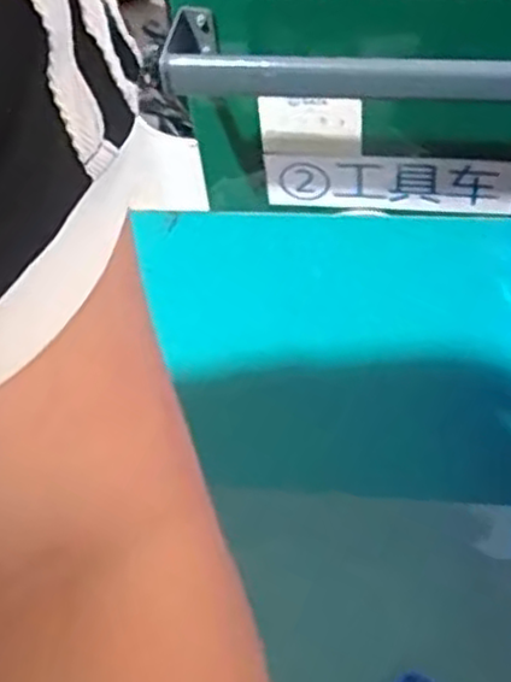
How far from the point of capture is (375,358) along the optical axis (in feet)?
2.037

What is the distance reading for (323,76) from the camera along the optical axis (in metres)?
0.706

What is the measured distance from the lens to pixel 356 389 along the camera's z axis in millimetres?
605

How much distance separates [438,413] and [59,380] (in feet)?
1.410

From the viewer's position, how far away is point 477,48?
0.693 m

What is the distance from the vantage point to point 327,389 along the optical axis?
1.991 feet

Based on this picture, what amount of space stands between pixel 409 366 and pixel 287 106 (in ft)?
1.075

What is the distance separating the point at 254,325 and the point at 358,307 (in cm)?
8.1

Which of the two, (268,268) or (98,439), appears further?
(268,268)

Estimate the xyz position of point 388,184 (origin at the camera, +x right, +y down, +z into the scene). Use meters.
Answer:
(0.142, -0.166, 0.886)

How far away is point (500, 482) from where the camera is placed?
0.544 meters

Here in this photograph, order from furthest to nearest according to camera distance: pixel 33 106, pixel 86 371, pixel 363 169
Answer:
pixel 363 169
pixel 86 371
pixel 33 106

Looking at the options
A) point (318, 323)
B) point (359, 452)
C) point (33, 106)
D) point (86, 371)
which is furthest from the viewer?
point (318, 323)

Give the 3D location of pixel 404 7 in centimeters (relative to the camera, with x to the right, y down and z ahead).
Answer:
(12.7, -28.3, 68.8)

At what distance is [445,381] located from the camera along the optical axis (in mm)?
599

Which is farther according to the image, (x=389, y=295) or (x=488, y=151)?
(x=488, y=151)

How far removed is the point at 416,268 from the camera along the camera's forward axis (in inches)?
26.45

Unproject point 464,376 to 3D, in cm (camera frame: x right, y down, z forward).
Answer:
(14.8, 2.5, 59.9)

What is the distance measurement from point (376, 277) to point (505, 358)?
121mm

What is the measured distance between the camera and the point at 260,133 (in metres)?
0.838

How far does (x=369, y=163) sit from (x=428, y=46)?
0.173 meters

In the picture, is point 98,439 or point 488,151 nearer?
point 98,439

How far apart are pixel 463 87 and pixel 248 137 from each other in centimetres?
24.6
